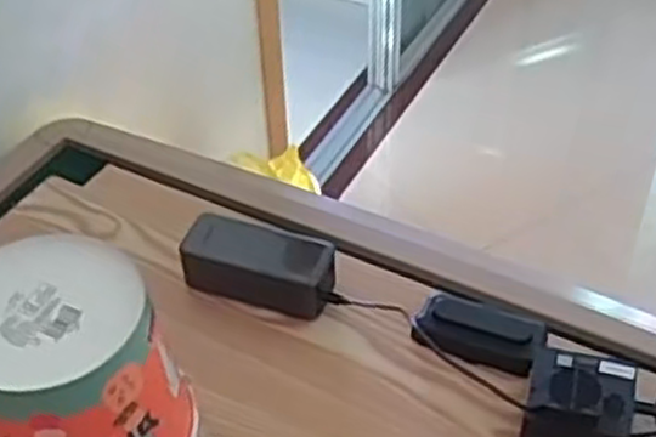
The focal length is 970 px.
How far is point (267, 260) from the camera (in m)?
0.822
